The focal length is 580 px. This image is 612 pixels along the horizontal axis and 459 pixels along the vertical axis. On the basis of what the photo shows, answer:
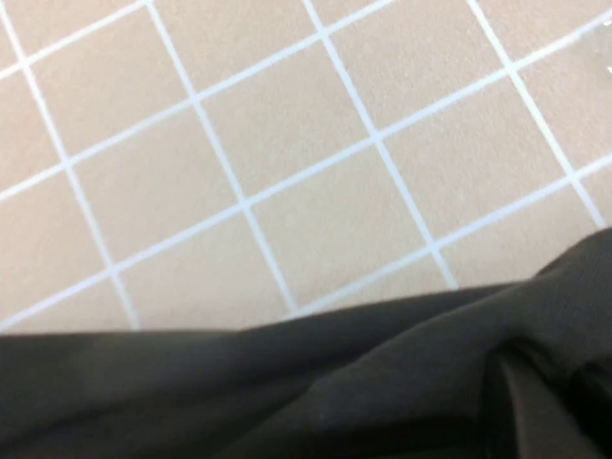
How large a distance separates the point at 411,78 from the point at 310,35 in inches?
1.39

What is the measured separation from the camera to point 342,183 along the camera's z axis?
179mm

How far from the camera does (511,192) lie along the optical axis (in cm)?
17.4

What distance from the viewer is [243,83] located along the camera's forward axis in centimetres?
18.5

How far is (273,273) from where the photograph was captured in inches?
7.03

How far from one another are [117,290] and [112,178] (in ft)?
0.12

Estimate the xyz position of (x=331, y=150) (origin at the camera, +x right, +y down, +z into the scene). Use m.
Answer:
(0.008, -0.025, 0.181)

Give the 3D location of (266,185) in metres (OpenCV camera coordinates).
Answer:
(-0.013, -0.014, 0.182)

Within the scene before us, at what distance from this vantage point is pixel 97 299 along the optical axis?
0.18m

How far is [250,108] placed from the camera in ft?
0.60

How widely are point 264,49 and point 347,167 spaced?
0.156 ft

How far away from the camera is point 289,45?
0.614ft

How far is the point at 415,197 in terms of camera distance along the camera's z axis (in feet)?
0.57

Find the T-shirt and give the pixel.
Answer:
(601, 287)

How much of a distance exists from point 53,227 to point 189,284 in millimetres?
48
